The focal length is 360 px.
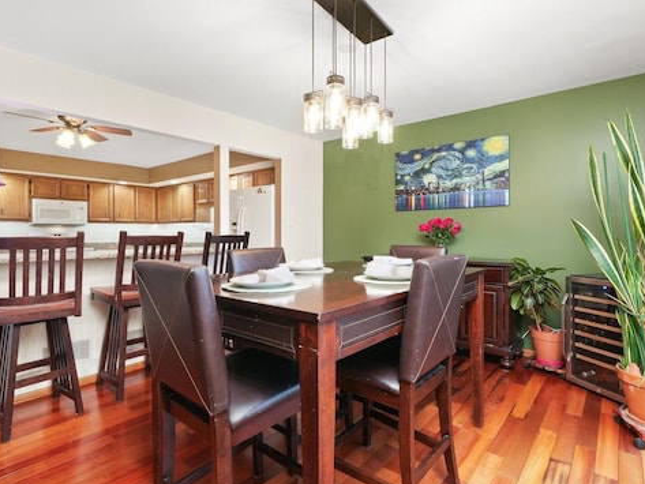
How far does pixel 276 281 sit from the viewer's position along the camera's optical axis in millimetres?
1425

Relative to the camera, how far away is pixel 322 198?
4.68m

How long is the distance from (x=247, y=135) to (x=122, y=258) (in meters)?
1.97

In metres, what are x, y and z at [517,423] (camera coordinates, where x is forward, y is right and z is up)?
(2.05, 1.09, -1.01)

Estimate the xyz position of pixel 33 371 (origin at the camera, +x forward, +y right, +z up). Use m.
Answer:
(2.44, -1.93, -0.86)

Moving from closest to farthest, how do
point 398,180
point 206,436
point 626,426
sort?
point 206,436 < point 626,426 < point 398,180

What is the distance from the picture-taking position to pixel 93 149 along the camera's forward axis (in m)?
4.87

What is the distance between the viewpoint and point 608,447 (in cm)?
180

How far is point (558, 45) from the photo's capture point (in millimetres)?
2296

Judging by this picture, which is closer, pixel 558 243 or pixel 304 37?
pixel 304 37

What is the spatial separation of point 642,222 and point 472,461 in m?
1.57

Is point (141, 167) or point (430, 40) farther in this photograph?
point (141, 167)

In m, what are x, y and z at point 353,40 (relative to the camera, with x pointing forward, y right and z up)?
(2.24, 0.20, 1.26)

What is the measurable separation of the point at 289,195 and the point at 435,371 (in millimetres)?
3090

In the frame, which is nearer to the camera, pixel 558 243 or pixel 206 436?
pixel 206 436

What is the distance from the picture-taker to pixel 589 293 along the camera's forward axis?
2.42 m

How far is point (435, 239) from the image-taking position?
11.6ft

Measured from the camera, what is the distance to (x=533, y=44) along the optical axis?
227 centimetres

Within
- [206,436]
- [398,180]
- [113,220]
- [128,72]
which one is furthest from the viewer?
[113,220]

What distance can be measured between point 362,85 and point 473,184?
1437 millimetres

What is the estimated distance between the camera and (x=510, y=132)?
10.6 ft

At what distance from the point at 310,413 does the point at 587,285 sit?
7.48ft

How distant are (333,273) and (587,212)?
2.28m
